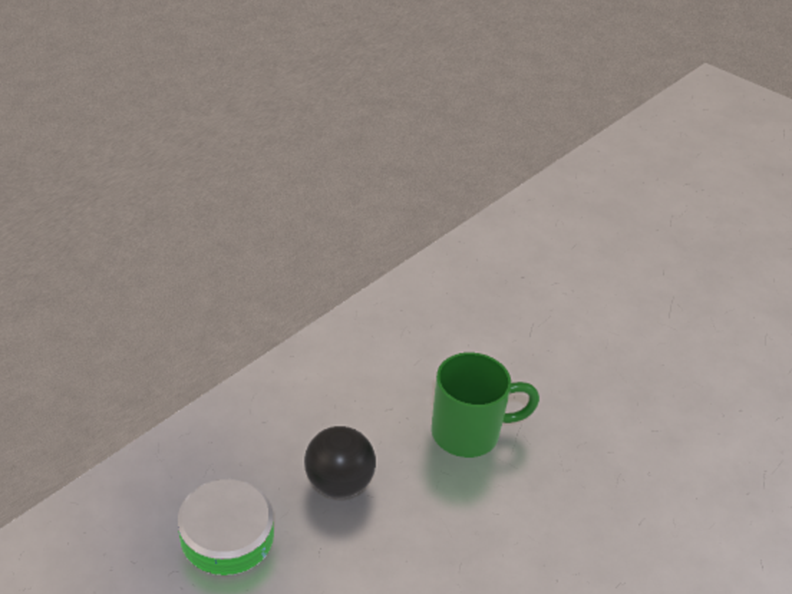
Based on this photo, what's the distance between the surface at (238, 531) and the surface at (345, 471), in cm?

around 10.9 centimetres

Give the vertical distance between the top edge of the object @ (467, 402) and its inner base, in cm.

around 6.9 centimetres

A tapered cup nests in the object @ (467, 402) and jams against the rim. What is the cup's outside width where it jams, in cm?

around 6.4 centimetres

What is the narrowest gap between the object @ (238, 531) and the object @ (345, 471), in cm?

around 4.4 centimetres

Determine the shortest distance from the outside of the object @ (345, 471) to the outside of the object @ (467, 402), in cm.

around 7.5 centimetres

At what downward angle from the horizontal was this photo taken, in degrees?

around 43 deg

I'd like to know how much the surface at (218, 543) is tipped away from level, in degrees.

around 0 deg

